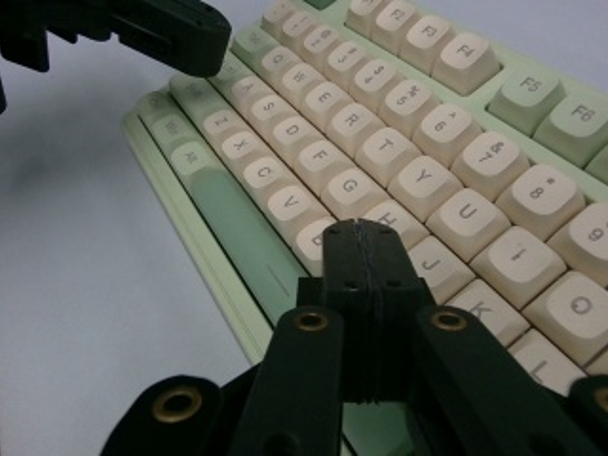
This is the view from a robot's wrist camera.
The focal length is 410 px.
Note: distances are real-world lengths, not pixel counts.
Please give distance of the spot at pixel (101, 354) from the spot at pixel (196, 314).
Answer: 0.040 m
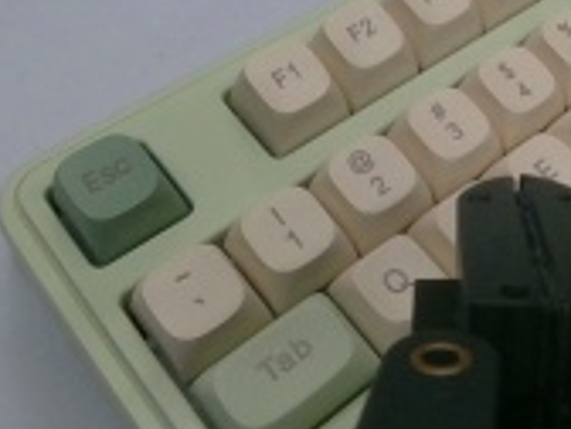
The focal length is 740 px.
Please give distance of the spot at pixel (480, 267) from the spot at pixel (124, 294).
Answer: 0.074 m
